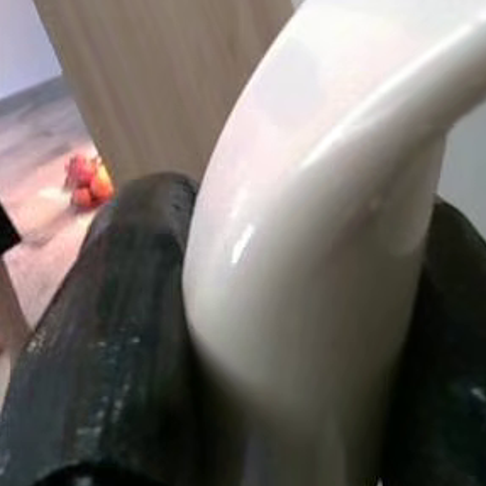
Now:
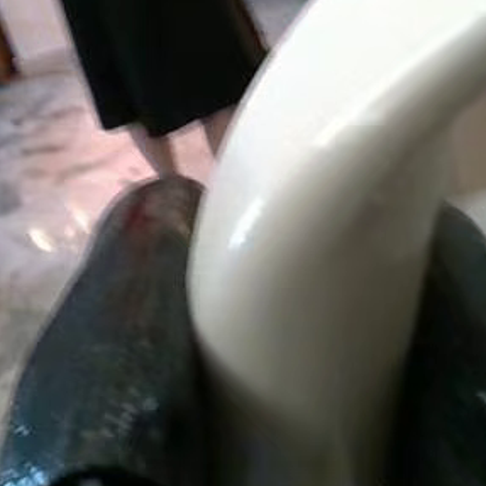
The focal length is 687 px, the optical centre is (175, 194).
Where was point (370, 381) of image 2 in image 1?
on the gripper
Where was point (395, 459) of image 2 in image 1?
on the gripper
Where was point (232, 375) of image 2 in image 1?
on the gripper
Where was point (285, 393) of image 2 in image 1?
on the gripper
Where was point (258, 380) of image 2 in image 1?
on the gripper
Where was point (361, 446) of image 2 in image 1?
on the gripper
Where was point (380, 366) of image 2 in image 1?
on the gripper
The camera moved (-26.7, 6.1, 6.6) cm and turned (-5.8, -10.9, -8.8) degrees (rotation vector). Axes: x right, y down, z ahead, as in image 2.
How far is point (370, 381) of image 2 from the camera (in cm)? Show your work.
In image 1: it moves with the camera, so can't triangulate
Depth ≈ 6.1 cm
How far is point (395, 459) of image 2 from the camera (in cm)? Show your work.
In image 1: it moves with the camera, so can't triangulate
Depth ≈ 6.8 cm
